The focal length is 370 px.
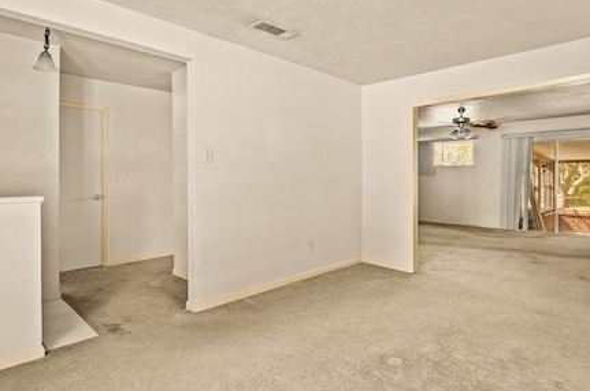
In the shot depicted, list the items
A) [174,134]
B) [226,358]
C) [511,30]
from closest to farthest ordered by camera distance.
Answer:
1. [226,358]
2. [511,30]
3. [174,134]

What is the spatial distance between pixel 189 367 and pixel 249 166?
1992 millimetres

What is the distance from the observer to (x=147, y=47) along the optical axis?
3.02 metres

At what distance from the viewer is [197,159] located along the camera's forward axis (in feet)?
11.2

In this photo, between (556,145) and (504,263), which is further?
(556,145)

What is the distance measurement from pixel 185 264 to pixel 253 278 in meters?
1.02

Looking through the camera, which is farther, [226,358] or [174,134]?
[174,134]

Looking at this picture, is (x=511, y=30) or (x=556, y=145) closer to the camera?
(x=511, y=30)

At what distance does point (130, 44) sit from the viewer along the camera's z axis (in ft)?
9.60

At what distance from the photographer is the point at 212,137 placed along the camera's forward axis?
350 centimetres

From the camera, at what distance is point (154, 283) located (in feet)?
14.0

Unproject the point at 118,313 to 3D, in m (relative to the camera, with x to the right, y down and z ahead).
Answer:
(-1.56, 1.04, 3.36)

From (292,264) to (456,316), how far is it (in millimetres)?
1813

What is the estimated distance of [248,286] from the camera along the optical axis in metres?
3.83

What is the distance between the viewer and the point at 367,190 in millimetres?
5134

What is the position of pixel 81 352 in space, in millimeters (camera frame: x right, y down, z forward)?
(-1475, 1079, 2649)

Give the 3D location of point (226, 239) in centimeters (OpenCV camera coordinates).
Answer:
(-66, 43, 365)

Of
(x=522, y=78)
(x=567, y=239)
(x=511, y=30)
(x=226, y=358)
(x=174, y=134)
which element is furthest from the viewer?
(x=567, y=239)

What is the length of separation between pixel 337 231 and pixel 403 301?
57.0 inches

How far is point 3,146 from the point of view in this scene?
335 cm

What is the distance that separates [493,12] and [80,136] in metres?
4.86

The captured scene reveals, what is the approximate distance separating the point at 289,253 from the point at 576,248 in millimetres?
5199

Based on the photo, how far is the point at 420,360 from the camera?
8.07 ft
